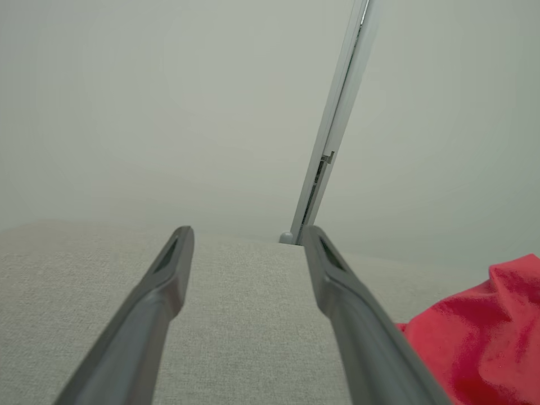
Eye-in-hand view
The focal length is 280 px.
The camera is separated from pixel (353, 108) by 74 centimetres.
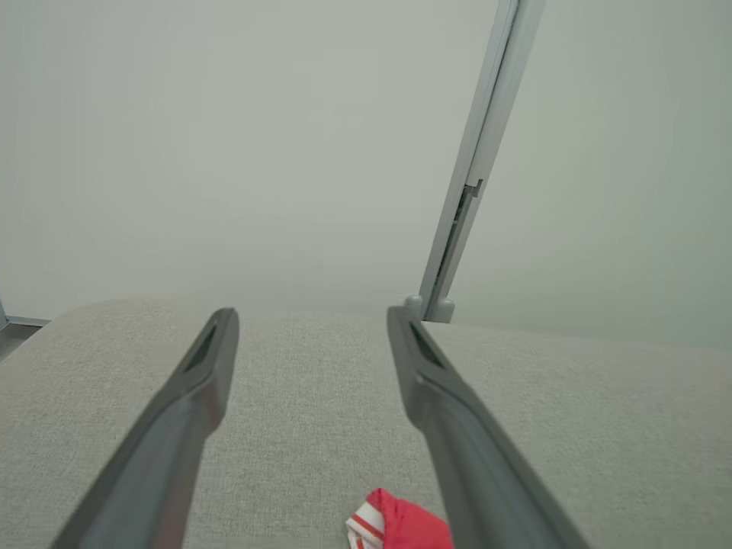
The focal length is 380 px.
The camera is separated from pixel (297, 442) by 29 centimetres.
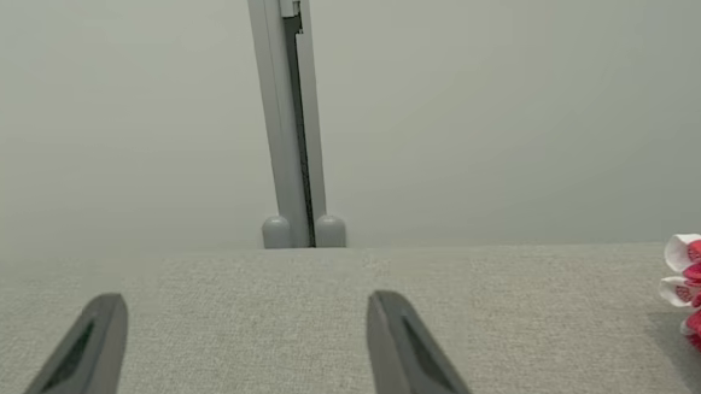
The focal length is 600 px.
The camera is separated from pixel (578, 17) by 67 centimetres.
